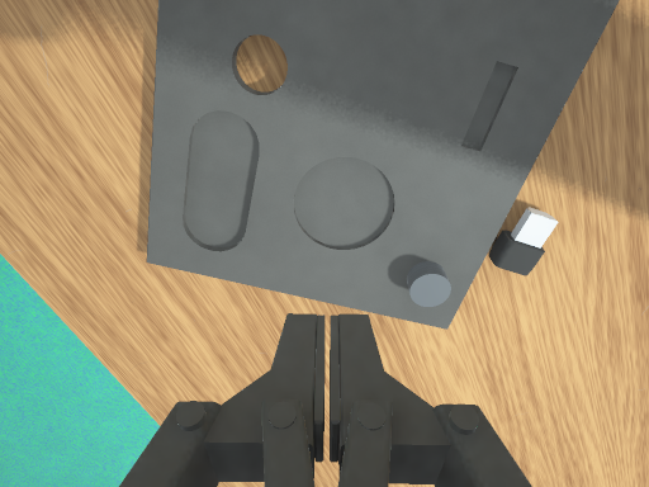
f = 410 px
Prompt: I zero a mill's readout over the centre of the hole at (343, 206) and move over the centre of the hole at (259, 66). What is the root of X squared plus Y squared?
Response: 80 millimetres

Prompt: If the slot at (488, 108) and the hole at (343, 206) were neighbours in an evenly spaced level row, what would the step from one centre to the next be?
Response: 85 millimetres

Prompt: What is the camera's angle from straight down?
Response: 29°

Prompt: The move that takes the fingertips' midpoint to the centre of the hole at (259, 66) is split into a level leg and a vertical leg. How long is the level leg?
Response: 55 millimetres

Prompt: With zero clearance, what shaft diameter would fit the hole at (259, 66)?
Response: 26 millimetres

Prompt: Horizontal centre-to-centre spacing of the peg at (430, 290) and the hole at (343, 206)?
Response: 67 millimetres

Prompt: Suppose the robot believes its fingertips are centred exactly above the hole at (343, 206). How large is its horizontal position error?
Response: 27 millimetres

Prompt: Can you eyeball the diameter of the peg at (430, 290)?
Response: 23 millimetres

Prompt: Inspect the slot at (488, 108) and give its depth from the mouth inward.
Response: 3 millimetres

